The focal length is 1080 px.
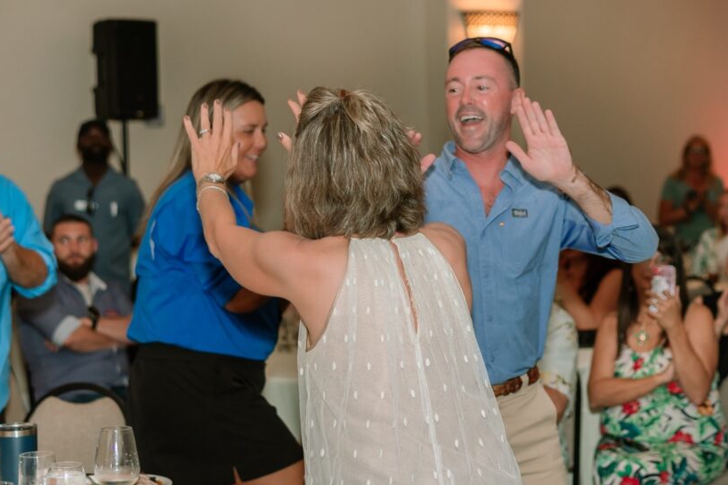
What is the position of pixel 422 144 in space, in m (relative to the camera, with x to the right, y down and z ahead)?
(0.48, -0.81, 8.94)

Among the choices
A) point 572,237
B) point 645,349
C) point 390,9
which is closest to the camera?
point 572,237

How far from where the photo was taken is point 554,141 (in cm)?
286

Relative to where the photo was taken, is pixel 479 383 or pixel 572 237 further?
pixel 572 237

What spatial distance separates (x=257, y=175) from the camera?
27.7 ft

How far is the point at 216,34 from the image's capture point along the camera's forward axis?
27.2 ft

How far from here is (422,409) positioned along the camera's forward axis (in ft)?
7.29

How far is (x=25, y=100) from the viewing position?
7.42 m

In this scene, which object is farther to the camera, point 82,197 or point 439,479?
point 82,197

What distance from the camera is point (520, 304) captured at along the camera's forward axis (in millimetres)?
3031

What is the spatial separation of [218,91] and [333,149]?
121 cm

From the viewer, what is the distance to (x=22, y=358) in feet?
18.5

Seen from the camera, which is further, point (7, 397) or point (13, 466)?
point (7, 397)

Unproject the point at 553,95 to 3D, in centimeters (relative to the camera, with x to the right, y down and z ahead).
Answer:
(175, -136, 1000)

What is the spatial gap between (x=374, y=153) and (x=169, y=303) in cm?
122

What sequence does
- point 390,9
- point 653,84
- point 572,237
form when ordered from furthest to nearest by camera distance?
point 653,84 > point 390,9 > point 572,237

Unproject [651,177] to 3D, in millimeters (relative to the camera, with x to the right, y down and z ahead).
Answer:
(2909, -659, 10992)

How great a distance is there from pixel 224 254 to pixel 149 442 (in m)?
1.10

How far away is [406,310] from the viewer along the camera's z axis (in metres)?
2.25

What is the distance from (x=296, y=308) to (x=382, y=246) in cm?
23

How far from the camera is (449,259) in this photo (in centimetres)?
240

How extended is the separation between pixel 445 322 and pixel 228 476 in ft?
3.95

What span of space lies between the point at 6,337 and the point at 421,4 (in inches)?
250
